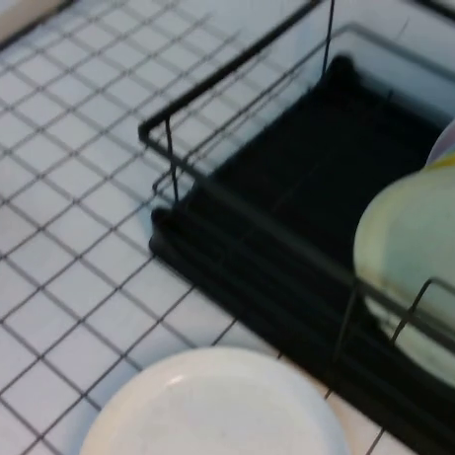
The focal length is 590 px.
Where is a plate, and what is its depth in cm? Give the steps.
Position in the image: (209, 410)
Edge pixels: (103, 411), (331, 411)
Apparent size = 331 - 103 = 228 px
Real size: about 15.4 cm
Depth = focal length * real size / apparent size = 590 * 15.4 / 228 = 39.9 cm
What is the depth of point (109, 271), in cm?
46.2
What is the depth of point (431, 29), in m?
0.514
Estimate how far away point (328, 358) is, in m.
0.439
